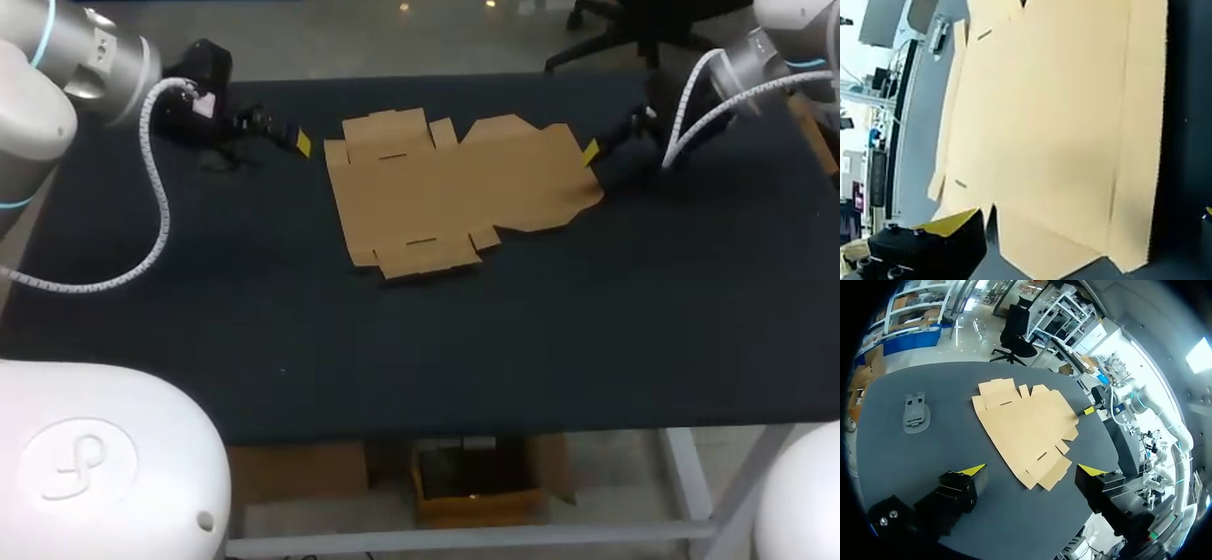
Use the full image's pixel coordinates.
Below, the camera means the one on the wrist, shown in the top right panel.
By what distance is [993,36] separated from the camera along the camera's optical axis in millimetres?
343

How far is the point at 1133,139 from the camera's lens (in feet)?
0.468

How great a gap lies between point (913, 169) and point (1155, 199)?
0.621 m

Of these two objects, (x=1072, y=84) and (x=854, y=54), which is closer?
(x=1072, y=84)

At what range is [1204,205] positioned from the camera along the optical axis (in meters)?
0.112

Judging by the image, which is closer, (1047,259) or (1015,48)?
(1047,259)

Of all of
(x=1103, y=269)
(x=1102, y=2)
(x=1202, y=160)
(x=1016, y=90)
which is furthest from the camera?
(x=1016, y=90)

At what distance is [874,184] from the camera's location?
1.505 m

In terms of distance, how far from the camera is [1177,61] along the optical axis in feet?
0.432

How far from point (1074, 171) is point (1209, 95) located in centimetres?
9.7

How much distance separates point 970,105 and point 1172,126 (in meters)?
0.278

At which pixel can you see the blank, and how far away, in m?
[1051, 127], 0.213 m

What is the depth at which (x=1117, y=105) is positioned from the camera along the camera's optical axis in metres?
0.160

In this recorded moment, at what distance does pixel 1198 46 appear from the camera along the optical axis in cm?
12.1

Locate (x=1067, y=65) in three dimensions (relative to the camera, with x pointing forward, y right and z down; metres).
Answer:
(0.207, 0.029, -0.054)

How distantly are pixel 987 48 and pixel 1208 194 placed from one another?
0.307 metres

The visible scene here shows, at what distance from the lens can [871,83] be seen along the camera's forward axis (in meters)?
2.064

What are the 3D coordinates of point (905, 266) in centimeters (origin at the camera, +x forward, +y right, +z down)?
(7.2, -3.5, 3.5)
